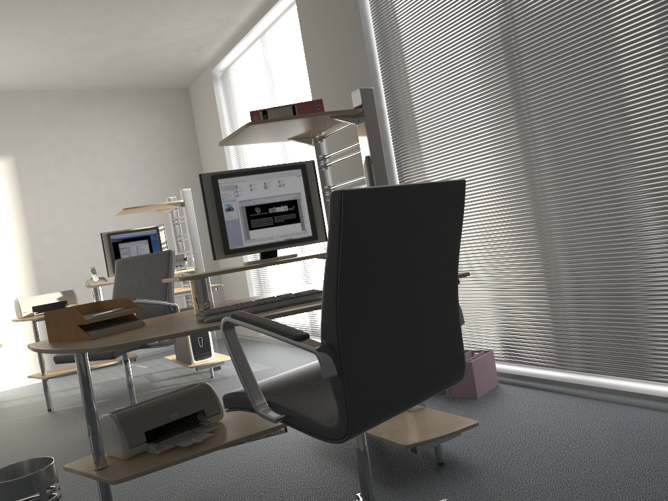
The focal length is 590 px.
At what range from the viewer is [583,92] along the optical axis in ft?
8.68

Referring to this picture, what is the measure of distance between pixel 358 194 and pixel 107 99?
5986mm

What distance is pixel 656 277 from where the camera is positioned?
2.48 meters

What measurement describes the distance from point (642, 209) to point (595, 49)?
73 cm

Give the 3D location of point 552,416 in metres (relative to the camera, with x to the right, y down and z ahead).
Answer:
(0.97, 0.74, 2.60)

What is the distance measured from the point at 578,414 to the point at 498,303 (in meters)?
0.85

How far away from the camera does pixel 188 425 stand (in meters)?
2.31

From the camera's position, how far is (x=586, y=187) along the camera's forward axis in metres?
2.71

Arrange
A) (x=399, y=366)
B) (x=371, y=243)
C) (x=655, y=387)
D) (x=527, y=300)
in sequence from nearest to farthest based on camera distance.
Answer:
(x=371, y=243), (x=399, y=366), (x=655, y=387), (x=527, y=300)

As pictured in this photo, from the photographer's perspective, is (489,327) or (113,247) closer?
(489,327)

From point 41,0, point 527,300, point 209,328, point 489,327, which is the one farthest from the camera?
point 41,0

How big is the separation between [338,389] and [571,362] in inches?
77.2

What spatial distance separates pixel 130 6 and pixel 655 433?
449 centimetres

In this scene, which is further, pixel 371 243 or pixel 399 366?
pixel 399 366

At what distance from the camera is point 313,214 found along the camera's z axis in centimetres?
263

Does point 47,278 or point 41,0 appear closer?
point 41,0

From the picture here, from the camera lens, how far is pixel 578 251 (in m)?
2.80

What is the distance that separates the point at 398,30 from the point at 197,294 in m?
2.26

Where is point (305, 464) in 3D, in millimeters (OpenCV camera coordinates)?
(-124, 923, 2527)

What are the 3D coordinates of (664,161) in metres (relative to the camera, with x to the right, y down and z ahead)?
(1.35, -0.36, 2.39)

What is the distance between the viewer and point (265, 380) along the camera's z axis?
1805 millimetres

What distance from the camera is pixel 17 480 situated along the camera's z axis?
5.97 ft

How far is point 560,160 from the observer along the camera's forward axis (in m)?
2.81
